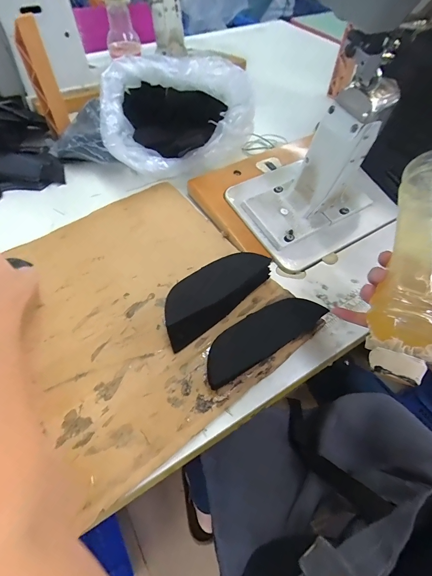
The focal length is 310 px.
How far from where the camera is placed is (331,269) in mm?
443

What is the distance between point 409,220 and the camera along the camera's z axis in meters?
0.326

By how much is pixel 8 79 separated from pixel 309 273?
74.6cm

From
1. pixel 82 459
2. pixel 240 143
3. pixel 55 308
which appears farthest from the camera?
pixel 240 143

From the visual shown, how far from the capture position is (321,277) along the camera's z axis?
0.431 m

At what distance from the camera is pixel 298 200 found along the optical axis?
0.464m

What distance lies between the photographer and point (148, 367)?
13.49 inches

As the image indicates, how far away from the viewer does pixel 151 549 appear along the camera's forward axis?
0.887m

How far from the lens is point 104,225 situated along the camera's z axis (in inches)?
18.39

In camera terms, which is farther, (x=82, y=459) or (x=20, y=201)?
(x=20, y=201)

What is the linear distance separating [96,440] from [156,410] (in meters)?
0.062

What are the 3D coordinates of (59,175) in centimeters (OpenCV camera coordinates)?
(-27.2, -19.6, 53.6)

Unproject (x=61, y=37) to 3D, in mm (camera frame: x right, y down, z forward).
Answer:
(-325, -529, 653)

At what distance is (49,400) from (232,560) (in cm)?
30.6

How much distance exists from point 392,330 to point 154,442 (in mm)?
241

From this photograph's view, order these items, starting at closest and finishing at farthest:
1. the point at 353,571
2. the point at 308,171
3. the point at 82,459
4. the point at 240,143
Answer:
the point at 353,571
the point at 82,459
the point at 308,171
the point at 240,143

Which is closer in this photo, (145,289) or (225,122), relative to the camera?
(145,289)

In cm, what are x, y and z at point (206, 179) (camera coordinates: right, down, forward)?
(-1.6, -18.1, 51.6)

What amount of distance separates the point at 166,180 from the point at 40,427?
1.315 feet

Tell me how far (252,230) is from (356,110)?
0.631ft

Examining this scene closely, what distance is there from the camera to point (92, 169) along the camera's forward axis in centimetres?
54.7

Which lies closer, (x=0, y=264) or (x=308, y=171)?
(x=0, y=264)

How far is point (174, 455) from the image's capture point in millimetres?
296
